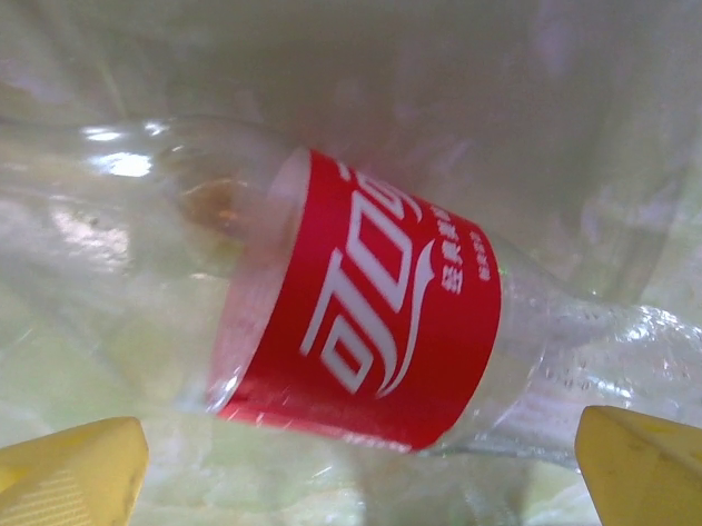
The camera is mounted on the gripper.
**Question:** Say the depth of pixel (664, 314). Report lengths in mm.
**Answer:** 179

**Question:** Say the depth of the red-labelled bottle at (362, 306). Report lengths in mm.
**Answer:** 76

**Question:** Say the depth of pixel (455, 197). Report lengths in mm.
**Answer:** 136

**Question:** Say the depth of pixel (414, 428). Report lengths in mm.
**Answer:** 87

**Question:** Say the depth of pixel (40, 151). Report lengths in mm.
**Answer:** 107

**Question:** Say the depth of pixel (273, 29). Report lengths in mm.
**Answer:** 106

